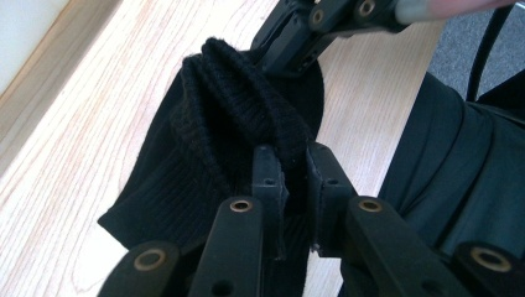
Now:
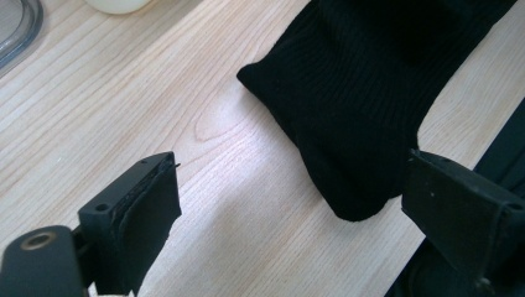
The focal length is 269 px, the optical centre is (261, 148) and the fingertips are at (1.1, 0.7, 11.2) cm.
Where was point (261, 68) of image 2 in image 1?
[123, 217]
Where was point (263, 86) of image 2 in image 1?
[126, 236]
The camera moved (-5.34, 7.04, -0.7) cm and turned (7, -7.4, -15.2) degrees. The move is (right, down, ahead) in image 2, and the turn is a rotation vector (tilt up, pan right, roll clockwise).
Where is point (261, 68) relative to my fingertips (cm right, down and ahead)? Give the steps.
Match in image 1: (123, 217)
Lens distortion: small
Corrected for the turn = (123, 217) rotated by (-7, 7.4, 15.2) degrees = (144, 214)
Parallax in y = 214 − 68 = 146 px
Pixels from centre = 214 − 148 = 66 px
Depth = (focal length × move down − pixels from centre × move ahead) / parallax = (269 × 7.04 − 66 × (-0.7)) / 146 = (1893.76 − (-46.2)) / 146 = 1939.96 / 146 = 13.3 cm
Right of the camera = (x − centre x) × depth / focal length = (261 − 261) × 13.3 / 269 = 0.0 cm
Down from the camera = (y − centre y) × depth / focal length = (68 − 148) × 13.3 / 269 = -4.0 cm
Offset = (right, down, depth) − fingertips = (0.0, -4.0, 13.3) − (1.1, 0.7, 11.2) = (-1.1, -4.7, 2.1) cm
Between the fingers? no
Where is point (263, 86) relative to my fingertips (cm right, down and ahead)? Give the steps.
Match in image 1: (126, 236)
Lens distortion: small
Corrected for the turn = (126, 236) rotated by (-7, 7.4, 15.2) degrees = (141, 233)
Parallax in y = 233 − 86 = 147 px
Pixels from centre = 233 − 148 = 85 px
Depth = (focal length × move down − pixels from centre × move ahead) / parallax = (269 × 7.04 − 85 × (-0.7)) / 147 = (1893.76 − (-59.5)) / 147 = 1953.26 / 147 = 13.3 cm
Right of the camera = (x − centre x) × depth / focal length = (263 − 261) × 13.3 / 269 = 0.1 cm
Down from the camera = (y − centre y) × depth / focal length = (86 − 148) × 13.3 / 269 = -3.1 cm
Offset = (right, down, depth) − fingertips = (0.1, -3.1, 13.3) − (1.1, 0.7, 11.2) = (-1.0, -3.8, 2.1) cm
Between the fingers? no
